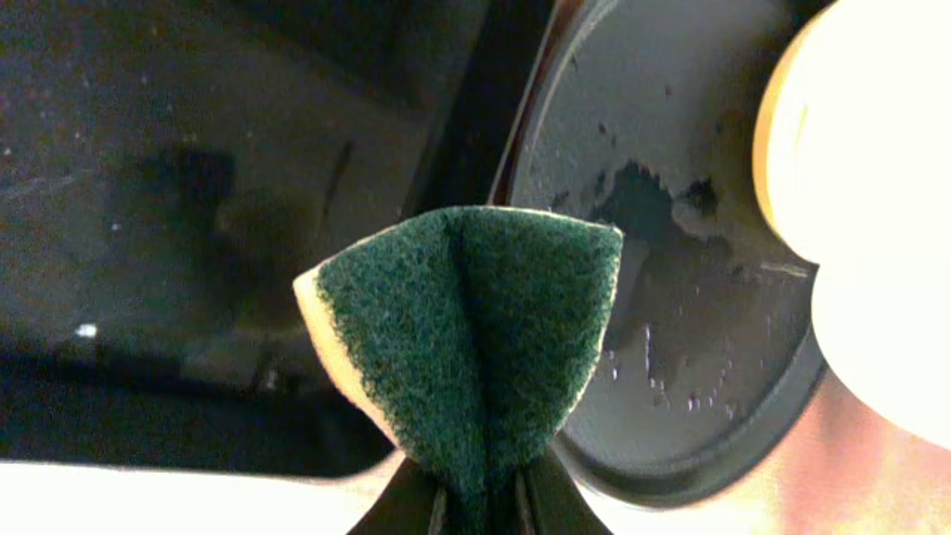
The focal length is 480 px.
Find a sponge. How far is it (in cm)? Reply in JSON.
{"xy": [456, 309], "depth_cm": 8.4}
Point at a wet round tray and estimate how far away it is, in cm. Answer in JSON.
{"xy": [632, 162], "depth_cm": 27.2}
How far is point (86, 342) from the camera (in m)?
0.158
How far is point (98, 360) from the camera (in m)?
0.160
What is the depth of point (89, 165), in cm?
15.1
